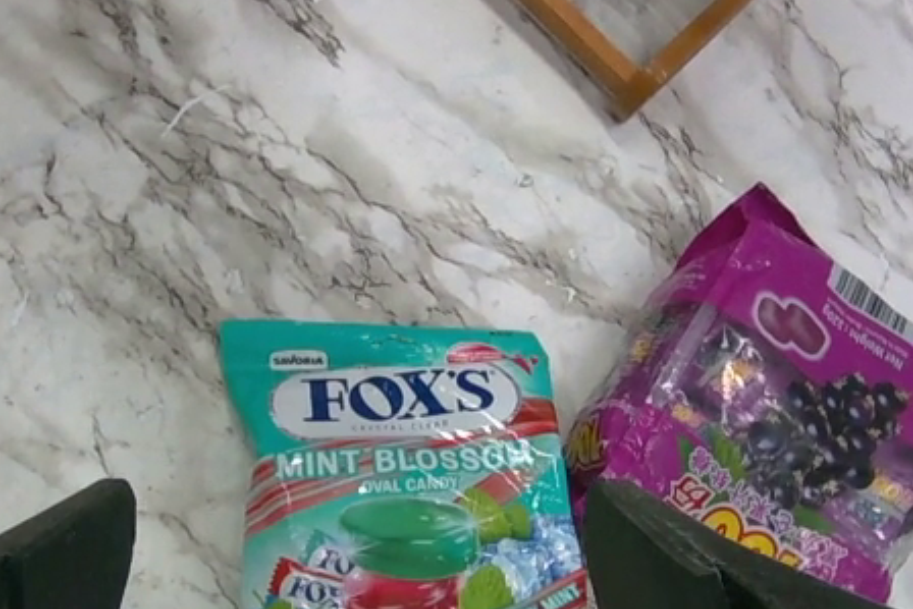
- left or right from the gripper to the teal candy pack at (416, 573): right
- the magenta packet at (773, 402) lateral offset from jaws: 15.6 centimeters right
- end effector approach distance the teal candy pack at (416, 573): 5.3 centimeters
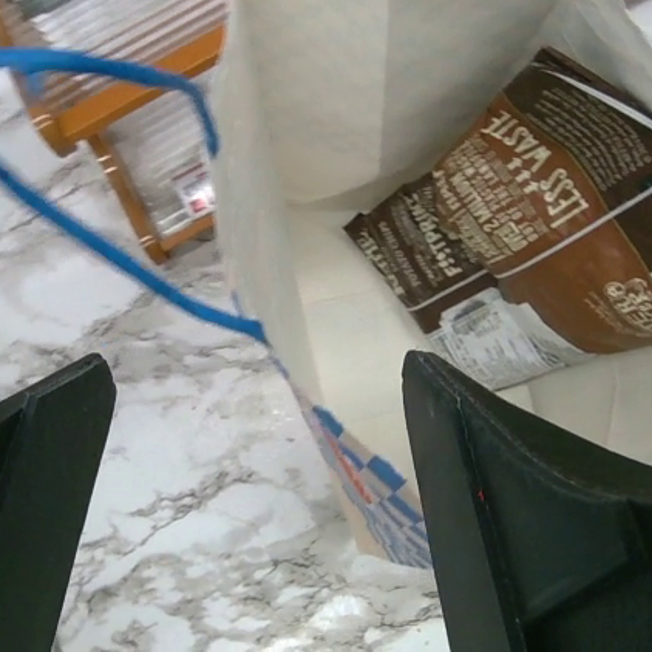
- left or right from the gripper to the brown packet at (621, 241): right
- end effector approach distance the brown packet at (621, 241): 12.2 centimeters
